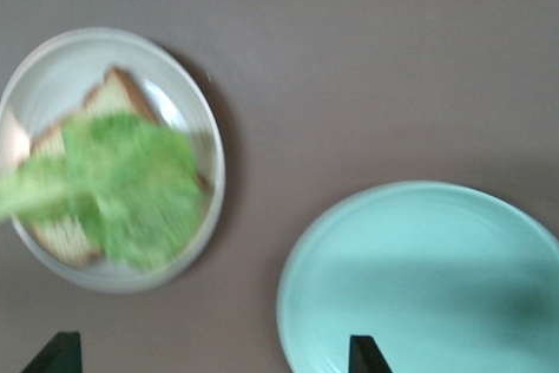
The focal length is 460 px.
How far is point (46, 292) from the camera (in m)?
0.42
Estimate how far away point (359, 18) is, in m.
0.32
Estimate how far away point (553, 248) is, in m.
0.28
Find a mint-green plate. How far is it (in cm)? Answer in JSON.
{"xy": [471, 298], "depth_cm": 31.9}
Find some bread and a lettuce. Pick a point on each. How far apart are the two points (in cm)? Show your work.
Bread: pixel (64, 239), depth: about 37.1 cm
Lettuce: pixel (124, 177), depth: about 33.1 cm
Difference across the image: about 7.8 cm
Depth difference = 37.1 - 33.1 = 4.0 cm
Total distance = sqrt(difference across the image^2 + depth difference^2) = sqrt(7.8^2 + 4.0^2) = 8.8 cm
